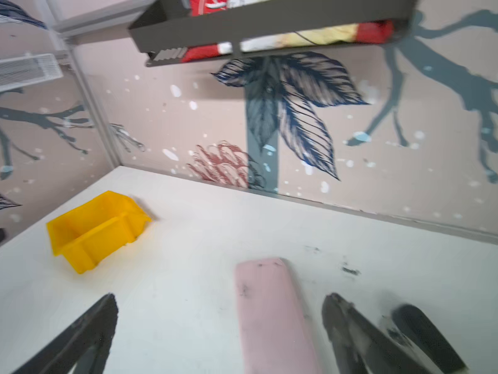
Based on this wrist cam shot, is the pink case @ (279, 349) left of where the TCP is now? no
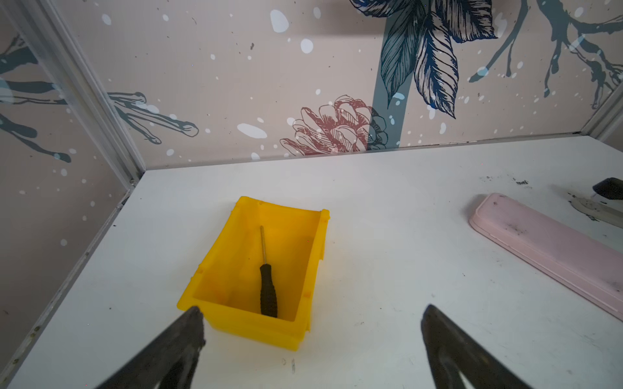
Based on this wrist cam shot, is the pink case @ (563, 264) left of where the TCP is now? no
